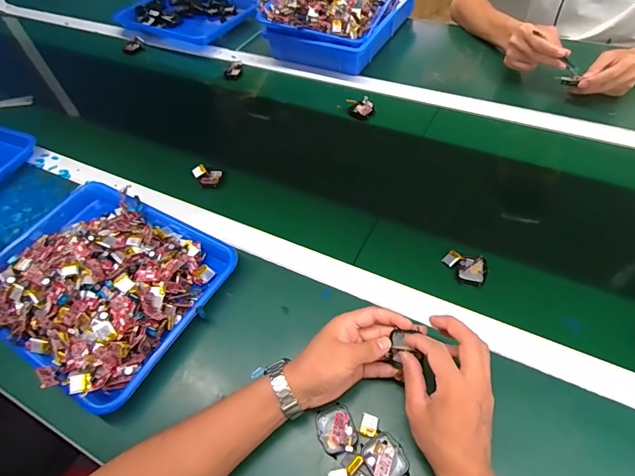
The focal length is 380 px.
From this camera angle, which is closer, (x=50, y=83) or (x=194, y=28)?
(x=194, y=28)

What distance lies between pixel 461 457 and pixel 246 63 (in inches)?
33.41

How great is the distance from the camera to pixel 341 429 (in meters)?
0.400

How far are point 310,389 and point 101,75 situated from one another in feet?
4.705

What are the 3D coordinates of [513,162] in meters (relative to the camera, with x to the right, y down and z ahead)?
(0.544, -0.208, 1.042)

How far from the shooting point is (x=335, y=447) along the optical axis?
39.8 cm

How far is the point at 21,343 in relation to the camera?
1.559 feet

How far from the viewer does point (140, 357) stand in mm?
470

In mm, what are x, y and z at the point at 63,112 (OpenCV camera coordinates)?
(-855, -422, 1327)

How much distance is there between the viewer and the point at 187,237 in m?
0.575

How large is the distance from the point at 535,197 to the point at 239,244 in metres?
0.860

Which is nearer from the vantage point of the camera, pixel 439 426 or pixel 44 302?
pixel 439 426

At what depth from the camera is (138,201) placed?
23.38 inches

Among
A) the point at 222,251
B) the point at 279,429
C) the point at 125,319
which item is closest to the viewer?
the point at 279,429

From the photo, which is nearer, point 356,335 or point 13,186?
point 356,335

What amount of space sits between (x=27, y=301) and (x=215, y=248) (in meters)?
0.236

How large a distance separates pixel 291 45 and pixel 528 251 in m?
0.853

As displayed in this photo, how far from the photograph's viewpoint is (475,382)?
0.343m

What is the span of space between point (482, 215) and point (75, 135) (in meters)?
1.478

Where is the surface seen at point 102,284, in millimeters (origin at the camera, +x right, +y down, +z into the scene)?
(-270, 59, 493)

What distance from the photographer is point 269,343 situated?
0.506 meters

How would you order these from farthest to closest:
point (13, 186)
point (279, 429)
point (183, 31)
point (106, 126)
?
point (106, 126) > point (183, 31) > point (13, 186) > point (279, 429)

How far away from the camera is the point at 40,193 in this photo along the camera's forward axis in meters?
0.680
